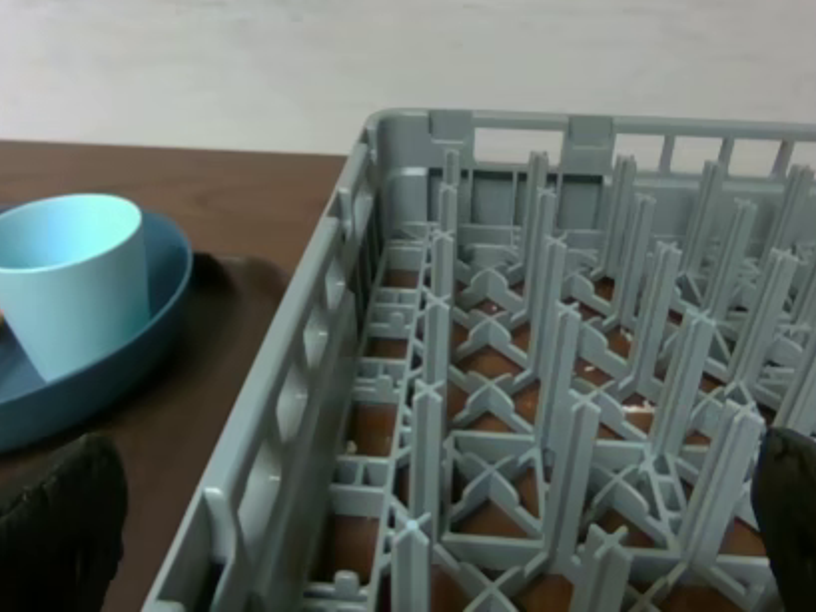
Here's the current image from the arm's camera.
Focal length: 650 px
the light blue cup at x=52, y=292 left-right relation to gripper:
left
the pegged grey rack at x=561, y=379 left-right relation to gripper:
right
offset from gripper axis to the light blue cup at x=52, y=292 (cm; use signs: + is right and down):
(-16.6, 6.4)
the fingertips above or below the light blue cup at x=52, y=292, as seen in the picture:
below
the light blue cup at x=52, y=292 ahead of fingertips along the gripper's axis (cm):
17.9
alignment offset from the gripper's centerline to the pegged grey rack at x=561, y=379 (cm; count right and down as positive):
(5.6, 9.1)
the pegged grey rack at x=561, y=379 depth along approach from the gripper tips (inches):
6.0
